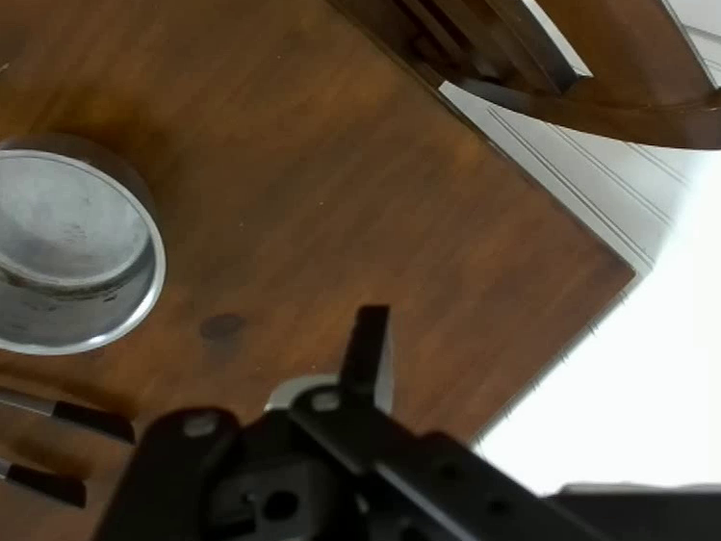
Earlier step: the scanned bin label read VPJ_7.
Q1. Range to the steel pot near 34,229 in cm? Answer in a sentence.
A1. The distance between the lens and the steel pot near 34,229 is 56.8 cm.

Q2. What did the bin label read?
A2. The bin label read VPJ_7.

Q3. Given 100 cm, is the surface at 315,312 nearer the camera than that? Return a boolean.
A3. true

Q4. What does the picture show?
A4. A black gripper is over a brown wooden surface that holds a round metal container and two black-handled utensils.

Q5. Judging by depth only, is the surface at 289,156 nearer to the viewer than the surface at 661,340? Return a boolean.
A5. true

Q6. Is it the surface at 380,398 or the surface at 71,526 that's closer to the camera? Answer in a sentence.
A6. Of the surface at 380,398 and the surface at 71,526, nearest the camera position is the surface at 380,398.

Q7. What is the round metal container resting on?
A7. It is on the brown wooden surface.

